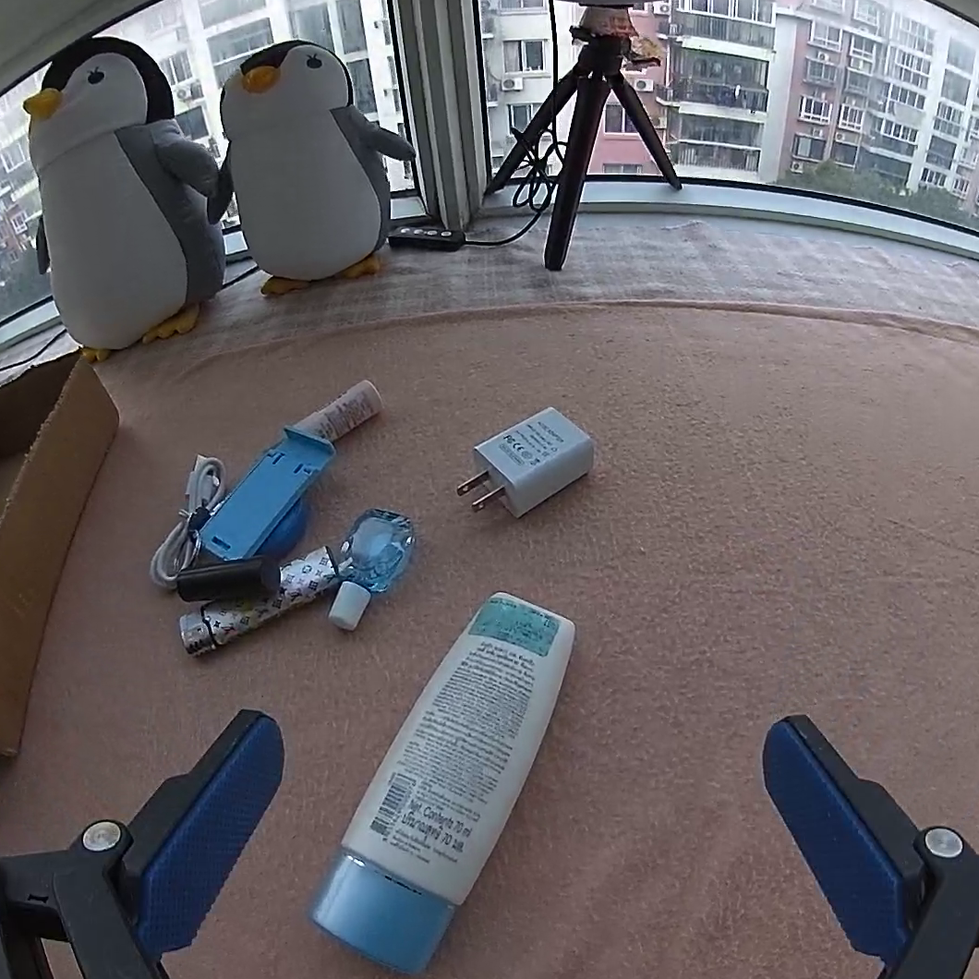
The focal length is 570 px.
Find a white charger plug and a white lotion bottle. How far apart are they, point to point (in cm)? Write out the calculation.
White charger plug: at (541, 454), depth ≈ 25.5 cm
White lotion bottle: at (423, 833), depth ≈ 16.1 cm
Difference in the image plane ≈ 13.8 cm
Depth difference = 25.5 − 16.1 = 9.4 cm
Total distance = √(difference in the image plane² + depth difference²) = √(13.8² + 9.4²) = 16.7 cm
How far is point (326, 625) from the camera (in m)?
0.237
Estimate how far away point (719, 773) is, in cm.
19.2
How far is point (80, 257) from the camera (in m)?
0.320
